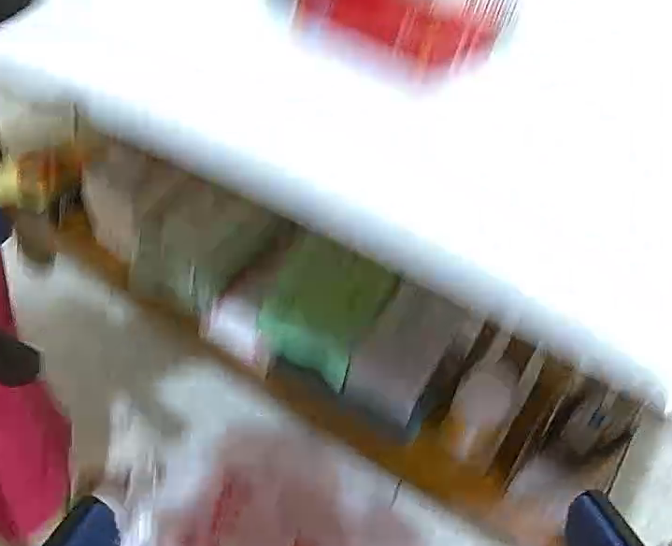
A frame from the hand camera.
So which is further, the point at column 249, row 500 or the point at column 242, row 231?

the point at column 242, row 231

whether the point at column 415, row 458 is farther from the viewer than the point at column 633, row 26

yes

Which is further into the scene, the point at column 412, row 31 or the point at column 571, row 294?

the point at column 412, row 31

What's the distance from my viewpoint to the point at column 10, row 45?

320 mm

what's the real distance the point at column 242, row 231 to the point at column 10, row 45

308 mm

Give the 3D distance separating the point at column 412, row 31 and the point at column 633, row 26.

196 mm

